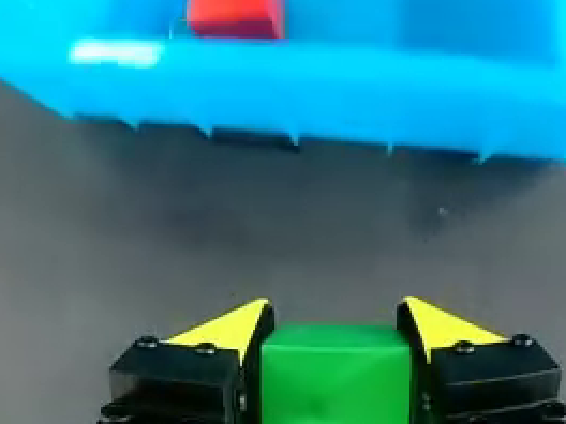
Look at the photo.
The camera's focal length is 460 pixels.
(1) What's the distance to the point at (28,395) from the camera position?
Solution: Approximately 175 millimeters.
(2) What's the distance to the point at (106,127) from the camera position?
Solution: Approximately 185 millimeters.
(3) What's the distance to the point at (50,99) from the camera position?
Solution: Approximately 162 millimeters.
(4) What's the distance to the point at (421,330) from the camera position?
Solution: Approximately 95 millimeters.
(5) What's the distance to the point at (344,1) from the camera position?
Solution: Approximately 170 millimeters.
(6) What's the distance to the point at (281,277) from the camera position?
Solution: Approximately 163 millimeters.
